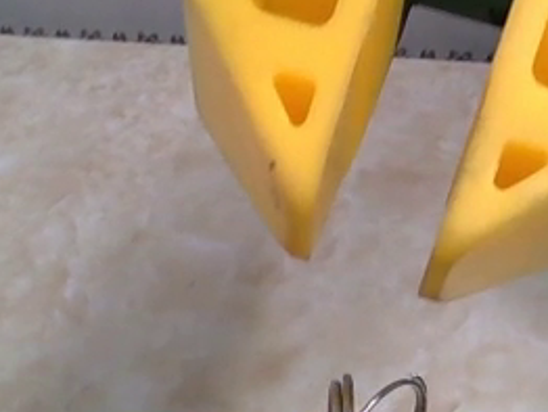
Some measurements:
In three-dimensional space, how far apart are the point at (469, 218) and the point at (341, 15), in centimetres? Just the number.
2.8
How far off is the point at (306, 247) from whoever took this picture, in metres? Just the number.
0.097
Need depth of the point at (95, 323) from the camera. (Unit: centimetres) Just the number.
45.1
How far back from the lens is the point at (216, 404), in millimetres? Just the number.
402
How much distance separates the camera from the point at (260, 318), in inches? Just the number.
17.5
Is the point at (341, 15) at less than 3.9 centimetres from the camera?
no
